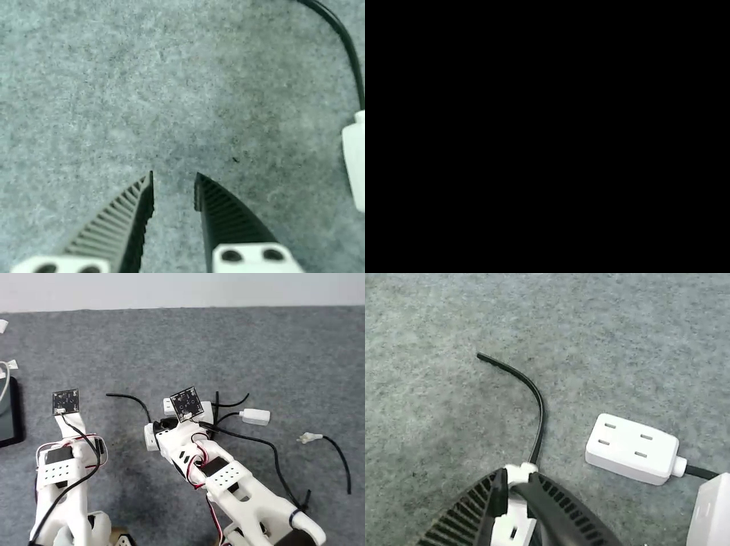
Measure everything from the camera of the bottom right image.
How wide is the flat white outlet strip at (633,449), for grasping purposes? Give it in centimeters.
3.2
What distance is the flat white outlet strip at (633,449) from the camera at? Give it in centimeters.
17.3
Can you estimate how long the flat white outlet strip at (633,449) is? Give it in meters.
0.057
